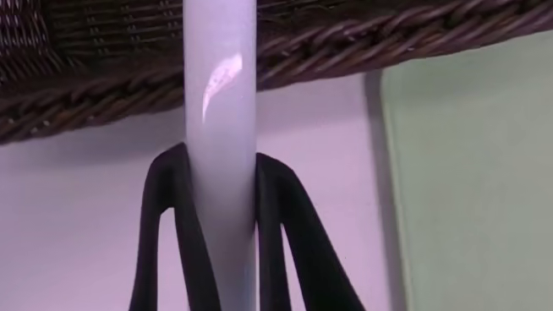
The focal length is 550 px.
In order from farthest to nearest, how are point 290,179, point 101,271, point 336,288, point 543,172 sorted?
point 101,271, point 543,172, point 290,179, point 336,288

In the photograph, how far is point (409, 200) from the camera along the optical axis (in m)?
0.277

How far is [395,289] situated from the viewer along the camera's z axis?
278mm

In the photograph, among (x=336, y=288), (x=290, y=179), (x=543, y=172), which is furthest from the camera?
(x=543, y=172)

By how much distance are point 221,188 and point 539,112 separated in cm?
19.7

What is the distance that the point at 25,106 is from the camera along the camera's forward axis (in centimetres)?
20.1

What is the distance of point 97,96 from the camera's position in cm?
19.7

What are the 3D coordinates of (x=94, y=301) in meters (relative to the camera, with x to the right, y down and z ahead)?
(-0.105, 0.084, 0.299)

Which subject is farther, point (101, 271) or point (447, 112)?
point (101, 271)

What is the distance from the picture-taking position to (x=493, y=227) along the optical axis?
272 millimetres

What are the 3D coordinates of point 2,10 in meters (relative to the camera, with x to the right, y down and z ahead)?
(-0.144, -0.077, 0.271)

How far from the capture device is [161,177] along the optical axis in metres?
0.122

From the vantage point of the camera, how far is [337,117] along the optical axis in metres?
0.285

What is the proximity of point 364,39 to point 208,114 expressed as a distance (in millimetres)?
82

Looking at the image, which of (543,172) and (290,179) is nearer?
(290,179)

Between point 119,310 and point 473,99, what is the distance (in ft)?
0.699

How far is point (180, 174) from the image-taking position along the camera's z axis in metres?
0.121

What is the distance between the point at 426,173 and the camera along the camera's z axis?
0.277 m

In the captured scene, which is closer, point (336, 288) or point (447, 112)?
point (336, 288)

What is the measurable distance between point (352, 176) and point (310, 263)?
183 millimetres

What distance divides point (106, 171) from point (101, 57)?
0.210ft

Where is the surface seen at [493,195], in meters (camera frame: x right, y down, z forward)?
(0.098, 0.019, 0.272)

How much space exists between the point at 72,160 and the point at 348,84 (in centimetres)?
15.9
